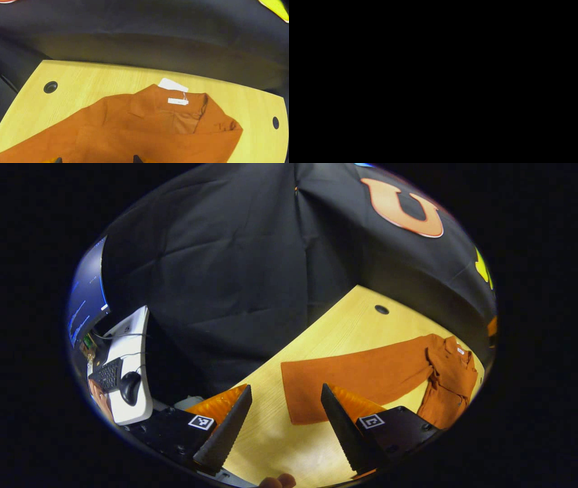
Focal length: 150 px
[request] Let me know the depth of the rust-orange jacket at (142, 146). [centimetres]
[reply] 31.8 cm
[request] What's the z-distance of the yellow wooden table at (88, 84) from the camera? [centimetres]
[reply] 45.9 cm
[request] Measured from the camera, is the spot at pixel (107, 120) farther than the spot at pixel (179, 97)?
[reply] no
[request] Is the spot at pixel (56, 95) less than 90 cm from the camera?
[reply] yes
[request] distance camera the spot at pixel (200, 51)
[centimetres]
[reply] 37.2 cm
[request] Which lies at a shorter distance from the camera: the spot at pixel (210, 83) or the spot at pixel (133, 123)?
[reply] the spot at pixel (133, 123)
